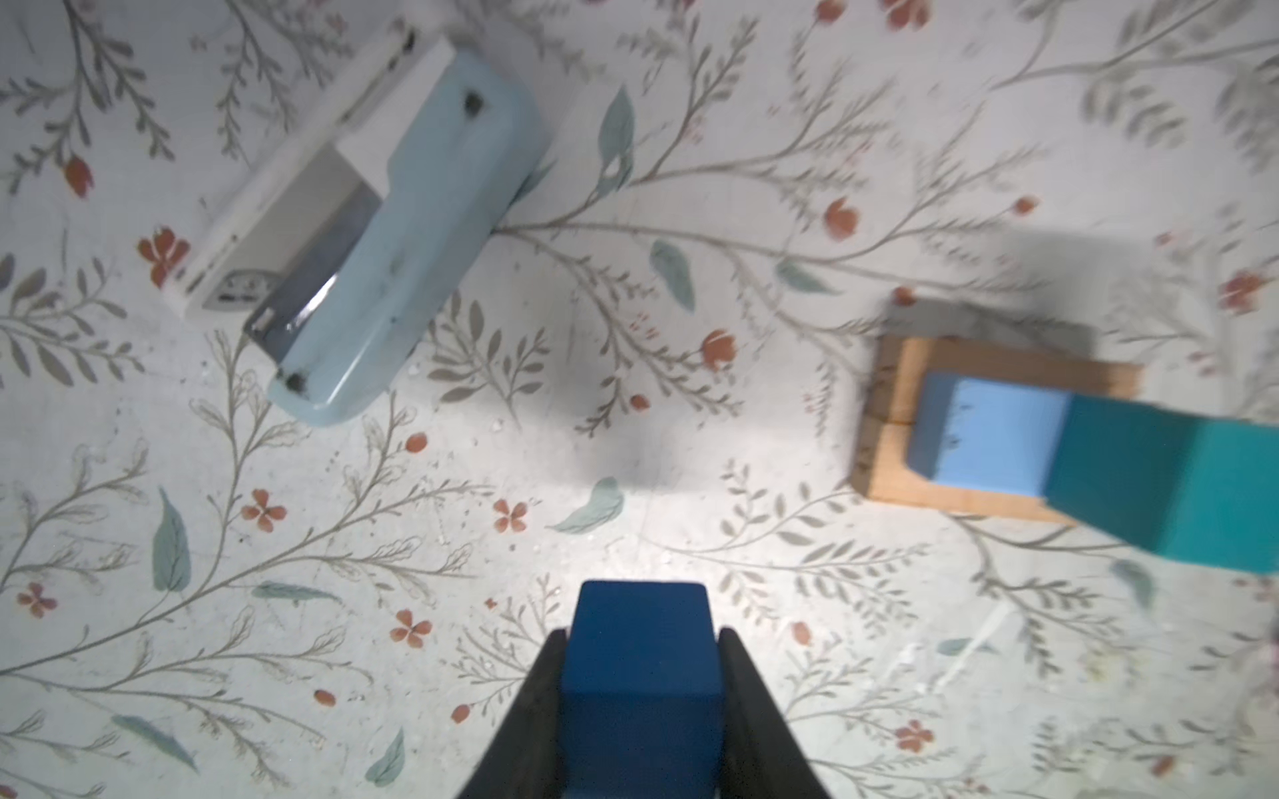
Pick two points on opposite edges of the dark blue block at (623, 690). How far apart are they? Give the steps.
Real size ≈ 2.8 cm
Edges: (561, 689), (723, 692)
Apparent size = √((723 - 561)² + (692 - 689)²) = 162 px
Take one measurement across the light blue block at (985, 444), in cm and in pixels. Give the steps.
Real size ≈ 2.9 cm
Edges: (978, 489), (996, 381)
Apparent size = √((996 - 978)² + (489 - 381)²) = 109 px
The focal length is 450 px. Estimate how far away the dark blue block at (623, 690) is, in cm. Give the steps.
Depth = focal length · real size / apparent size = 450 · 2.8 / 162 = 7.8 cm
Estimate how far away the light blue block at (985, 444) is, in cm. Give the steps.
Depth = focal length · real size / apparent size = 450 · 2.9 / 109 = 12.0 cm
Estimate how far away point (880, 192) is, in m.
0.140
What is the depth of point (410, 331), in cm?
13.1
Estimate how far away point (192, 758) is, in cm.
16.7
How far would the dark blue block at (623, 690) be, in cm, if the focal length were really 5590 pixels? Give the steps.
Depth = focal length · real size / apparent size = 5590 · 2.8 / 162 = 96.6 cm
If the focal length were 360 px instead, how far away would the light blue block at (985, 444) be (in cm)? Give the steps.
Depth = focal length · real size / apparent size = 360 · 2.9 / 109 = 9.6 cm
